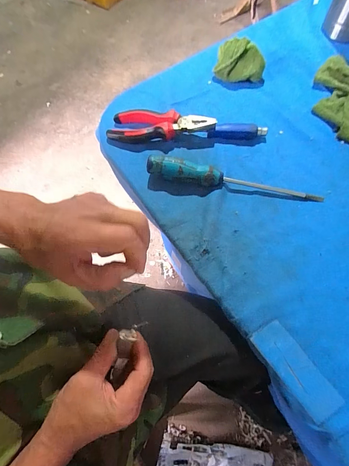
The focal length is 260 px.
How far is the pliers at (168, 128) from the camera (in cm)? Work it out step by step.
Edge pixels: (107, 129), (210, 129)
Real size across the line of sight ≈ 15.8 cm
Size in the image = 210 - 107 = 103 px
Distance from the camera = focal length · real size / size in the image = 260 · 15.8 / 103 = 39.9 cm
